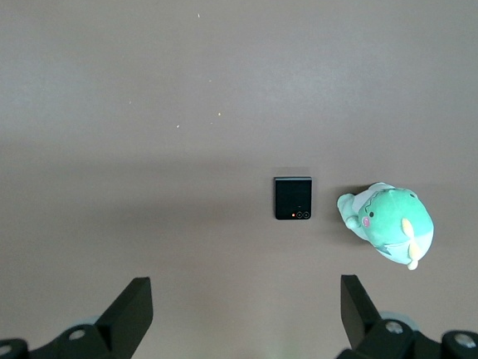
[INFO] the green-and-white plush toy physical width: 99 mm
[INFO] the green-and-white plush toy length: 145 mm
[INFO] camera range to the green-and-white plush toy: 461 mm
